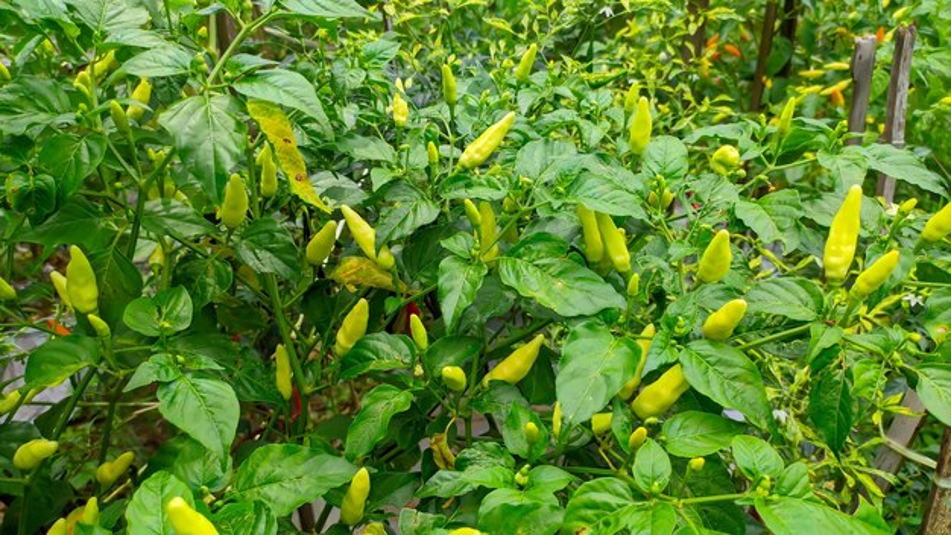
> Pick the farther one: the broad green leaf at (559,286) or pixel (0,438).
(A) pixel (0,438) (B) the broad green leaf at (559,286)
A
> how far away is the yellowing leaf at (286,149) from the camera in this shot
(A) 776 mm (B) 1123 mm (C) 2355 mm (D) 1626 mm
A
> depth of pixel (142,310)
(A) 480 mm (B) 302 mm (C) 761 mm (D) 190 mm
C
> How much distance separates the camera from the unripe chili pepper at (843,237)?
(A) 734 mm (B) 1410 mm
A
